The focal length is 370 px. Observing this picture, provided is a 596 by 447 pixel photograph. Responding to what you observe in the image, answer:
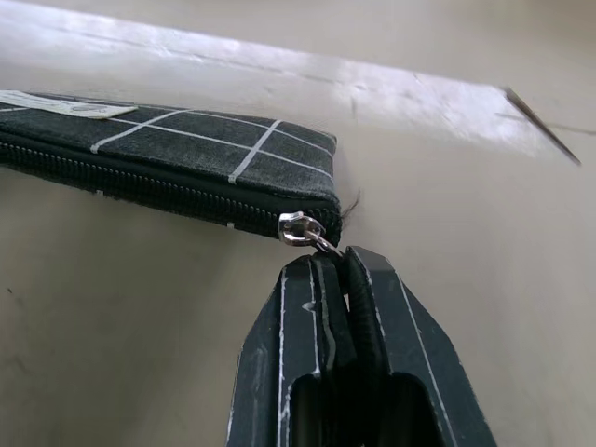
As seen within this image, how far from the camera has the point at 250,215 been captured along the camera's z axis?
90 mm

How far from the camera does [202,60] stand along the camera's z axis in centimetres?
23.5

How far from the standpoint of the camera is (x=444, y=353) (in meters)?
0.06

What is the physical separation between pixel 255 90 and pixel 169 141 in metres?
0.13

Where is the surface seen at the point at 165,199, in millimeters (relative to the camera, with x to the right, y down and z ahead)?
(-32, -6, 92)

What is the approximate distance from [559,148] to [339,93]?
13.8cm

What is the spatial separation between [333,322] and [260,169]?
52 mm

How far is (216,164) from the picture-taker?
0.326 feet

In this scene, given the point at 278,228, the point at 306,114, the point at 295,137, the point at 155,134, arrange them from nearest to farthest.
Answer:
the point at 278,228 < the point at 155,134 < the point at 295,137 < the point at 306,114

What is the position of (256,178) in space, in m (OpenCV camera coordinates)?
(-0.010, -0.012, 0.096)

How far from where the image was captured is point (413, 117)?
0.22 meters

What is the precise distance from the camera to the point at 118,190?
0.309 feet

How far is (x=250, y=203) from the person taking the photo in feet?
0.30

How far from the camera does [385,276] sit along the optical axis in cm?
7.5

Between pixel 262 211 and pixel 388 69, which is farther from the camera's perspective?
pixel 388 69

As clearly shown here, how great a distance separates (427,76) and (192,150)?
0.635ft

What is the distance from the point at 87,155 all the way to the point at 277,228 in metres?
0.05

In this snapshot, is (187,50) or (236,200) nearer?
(236,200)

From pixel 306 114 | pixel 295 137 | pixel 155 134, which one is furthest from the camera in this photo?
pixel 306 114

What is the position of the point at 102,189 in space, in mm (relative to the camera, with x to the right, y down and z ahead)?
(-50, -9, 96)

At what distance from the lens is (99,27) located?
9.54 inches

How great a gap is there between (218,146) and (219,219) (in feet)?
0.11

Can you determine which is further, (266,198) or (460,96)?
(460,96)
